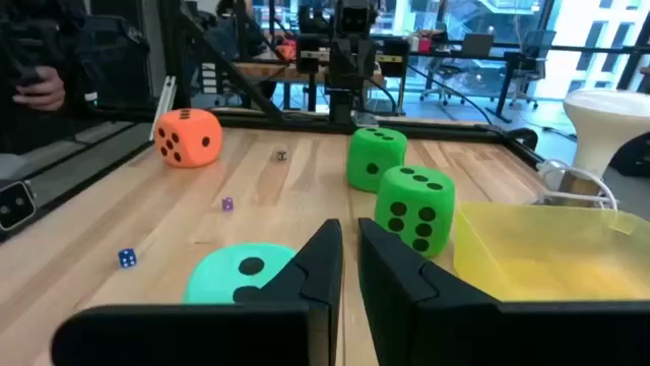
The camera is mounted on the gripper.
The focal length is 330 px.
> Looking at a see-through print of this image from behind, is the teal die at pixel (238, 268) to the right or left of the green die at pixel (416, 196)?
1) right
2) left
1
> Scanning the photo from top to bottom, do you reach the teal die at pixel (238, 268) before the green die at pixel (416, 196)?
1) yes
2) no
2
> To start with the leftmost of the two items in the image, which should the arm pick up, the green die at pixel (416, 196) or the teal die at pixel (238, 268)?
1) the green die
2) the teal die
2
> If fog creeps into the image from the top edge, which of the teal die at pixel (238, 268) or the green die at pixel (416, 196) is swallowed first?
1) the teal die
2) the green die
2
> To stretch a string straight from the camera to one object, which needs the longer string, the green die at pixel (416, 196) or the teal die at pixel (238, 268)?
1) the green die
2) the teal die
1
